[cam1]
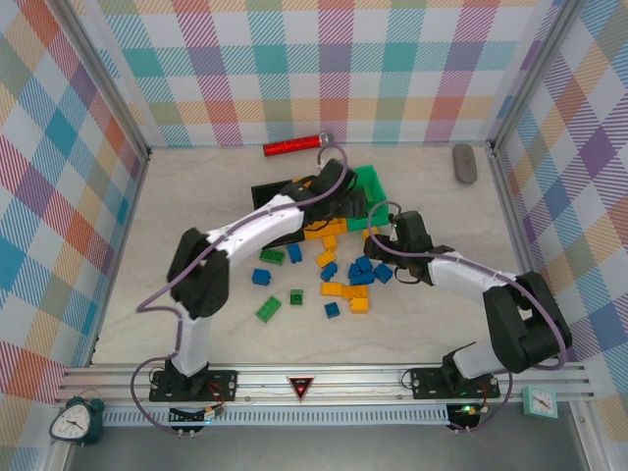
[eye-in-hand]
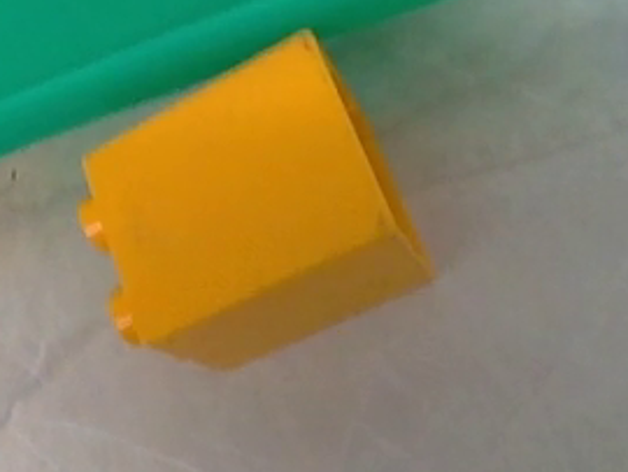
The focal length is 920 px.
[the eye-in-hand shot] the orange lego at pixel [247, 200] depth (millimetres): 126
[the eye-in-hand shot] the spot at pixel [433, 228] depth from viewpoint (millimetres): 151
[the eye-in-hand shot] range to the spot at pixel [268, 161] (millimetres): 127
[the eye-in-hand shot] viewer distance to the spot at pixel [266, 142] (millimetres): 127
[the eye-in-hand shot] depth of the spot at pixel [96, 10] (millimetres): 134
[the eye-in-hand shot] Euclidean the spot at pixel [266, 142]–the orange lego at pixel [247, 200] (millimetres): 8
